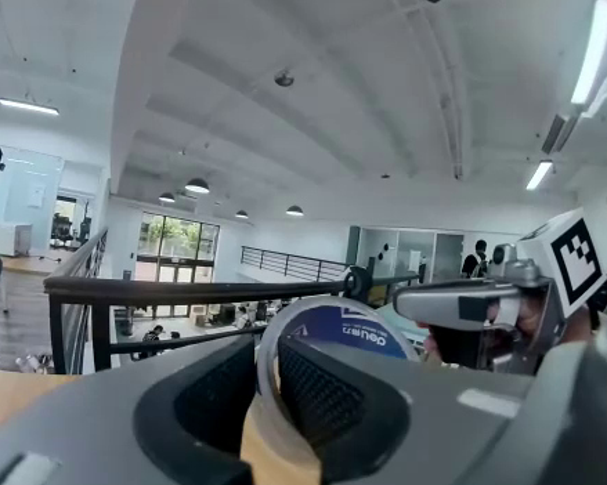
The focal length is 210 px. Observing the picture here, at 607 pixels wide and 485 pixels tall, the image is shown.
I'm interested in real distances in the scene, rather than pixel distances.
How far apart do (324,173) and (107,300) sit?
20.720 ft

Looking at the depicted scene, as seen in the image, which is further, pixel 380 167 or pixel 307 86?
pixel 380 167

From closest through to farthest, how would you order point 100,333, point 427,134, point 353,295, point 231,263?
point 100,333, point 353,295, point 427,134, point 231,263

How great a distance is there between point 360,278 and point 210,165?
5779mm

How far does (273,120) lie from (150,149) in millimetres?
3612

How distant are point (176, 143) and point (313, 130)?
3445 millimetres

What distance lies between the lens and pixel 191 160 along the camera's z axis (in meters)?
5.246

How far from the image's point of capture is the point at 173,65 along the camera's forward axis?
2.155 meters

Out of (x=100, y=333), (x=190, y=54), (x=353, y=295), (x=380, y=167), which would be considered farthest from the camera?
(x=380, y=167)

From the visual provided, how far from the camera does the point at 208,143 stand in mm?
4471

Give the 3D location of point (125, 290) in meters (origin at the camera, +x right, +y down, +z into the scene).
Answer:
(-0.567, 0.164, 0.519)

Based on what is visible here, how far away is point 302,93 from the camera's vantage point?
298.5cm

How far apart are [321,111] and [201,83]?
7.037ft

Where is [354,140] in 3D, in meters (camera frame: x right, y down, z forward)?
(1.163, -2.219, 4.301)

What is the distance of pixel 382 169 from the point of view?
216.49 inches

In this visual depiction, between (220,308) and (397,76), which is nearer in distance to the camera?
(397,76)

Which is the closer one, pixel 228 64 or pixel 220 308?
pixel 228 64

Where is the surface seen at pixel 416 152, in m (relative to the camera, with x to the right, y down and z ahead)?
(2.551, -1.948, 4.230)

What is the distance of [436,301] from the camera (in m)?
0.163

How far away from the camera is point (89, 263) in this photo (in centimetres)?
119.1

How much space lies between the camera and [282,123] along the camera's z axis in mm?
3881

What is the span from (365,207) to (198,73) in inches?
208.92

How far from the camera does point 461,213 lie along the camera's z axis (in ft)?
15.582
